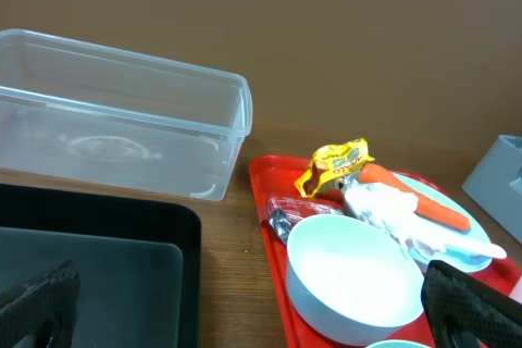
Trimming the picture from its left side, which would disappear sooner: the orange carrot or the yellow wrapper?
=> the yellow wrapper
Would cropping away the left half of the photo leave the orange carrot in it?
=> yes
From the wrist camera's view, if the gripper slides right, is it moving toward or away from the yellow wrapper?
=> toward
